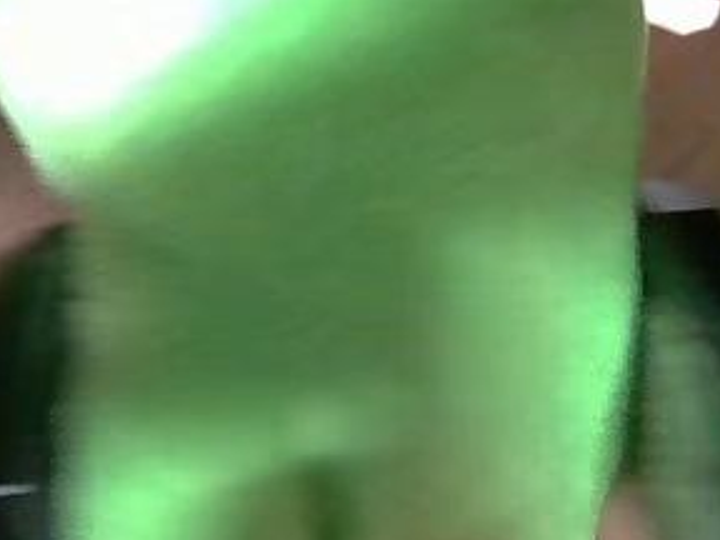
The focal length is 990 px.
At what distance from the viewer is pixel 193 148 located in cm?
7.2

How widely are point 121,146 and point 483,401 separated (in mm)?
33

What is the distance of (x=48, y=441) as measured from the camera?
71mm

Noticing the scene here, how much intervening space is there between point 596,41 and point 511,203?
0.01 meters

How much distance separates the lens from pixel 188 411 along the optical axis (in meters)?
0.07

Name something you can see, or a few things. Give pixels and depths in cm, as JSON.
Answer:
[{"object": "green plush toy", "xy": [318, 206], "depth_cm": 7.2}]

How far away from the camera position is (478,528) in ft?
0.26

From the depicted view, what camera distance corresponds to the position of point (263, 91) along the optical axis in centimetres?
7.1

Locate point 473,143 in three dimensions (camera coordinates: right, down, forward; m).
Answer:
(0.008, -0.009, 0.072)

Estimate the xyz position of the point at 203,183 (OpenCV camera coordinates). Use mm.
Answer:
(-12, -6, 73)

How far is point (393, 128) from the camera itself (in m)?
0.07

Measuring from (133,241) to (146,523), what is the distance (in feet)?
0.07

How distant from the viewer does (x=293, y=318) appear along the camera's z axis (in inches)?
2.87

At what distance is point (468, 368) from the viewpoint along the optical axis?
7.5 cm
